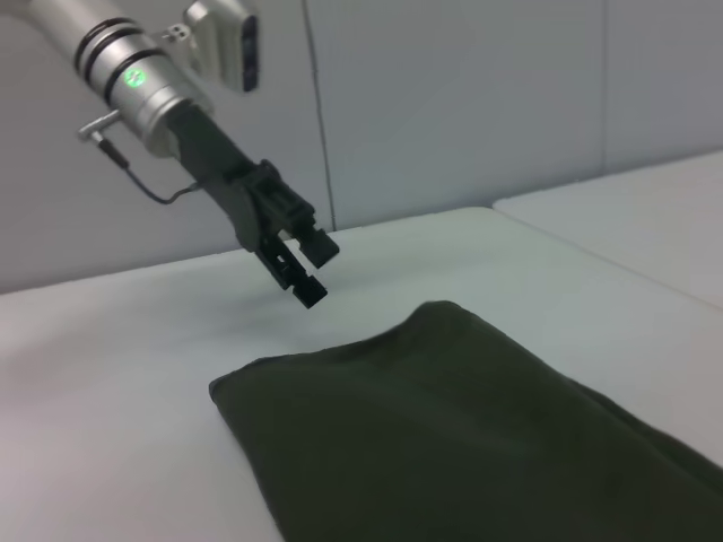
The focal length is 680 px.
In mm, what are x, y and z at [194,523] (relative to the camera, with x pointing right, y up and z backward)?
(-94, -136, -374)

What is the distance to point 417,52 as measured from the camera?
2.627ft

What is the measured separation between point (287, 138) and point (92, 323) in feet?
0.98

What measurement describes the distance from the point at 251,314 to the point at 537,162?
0.47 m

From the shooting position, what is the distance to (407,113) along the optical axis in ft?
2.70

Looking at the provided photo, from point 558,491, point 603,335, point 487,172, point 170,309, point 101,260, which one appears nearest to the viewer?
point 558,491

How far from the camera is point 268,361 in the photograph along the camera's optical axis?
0.52 metres

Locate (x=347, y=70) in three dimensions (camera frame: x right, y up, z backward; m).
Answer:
(-0.024, 0.231, -0.782)

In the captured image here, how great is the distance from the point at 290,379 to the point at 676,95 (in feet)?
2.39

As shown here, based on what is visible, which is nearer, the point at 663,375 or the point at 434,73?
the point at 663,375

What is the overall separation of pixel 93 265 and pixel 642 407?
582 mm

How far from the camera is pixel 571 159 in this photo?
920mm

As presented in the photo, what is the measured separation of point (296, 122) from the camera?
784 millimetres

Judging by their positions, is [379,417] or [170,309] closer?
[379,417]

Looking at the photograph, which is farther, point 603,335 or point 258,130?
point 258,130

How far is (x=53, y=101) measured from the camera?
0.69 m

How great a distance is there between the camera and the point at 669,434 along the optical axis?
16.03 inches

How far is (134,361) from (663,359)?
401mm

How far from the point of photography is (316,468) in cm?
39.5

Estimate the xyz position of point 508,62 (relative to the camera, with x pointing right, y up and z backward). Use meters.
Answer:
(0.172, 0.257, -0.843)

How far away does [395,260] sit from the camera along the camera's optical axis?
2.353 feet

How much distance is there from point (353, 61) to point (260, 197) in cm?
36.5

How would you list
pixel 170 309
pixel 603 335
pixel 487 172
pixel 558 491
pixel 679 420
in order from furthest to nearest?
pixel 487 172, pixel 170 309, pixel 603 335, pixel 679 420, pixel 558 491
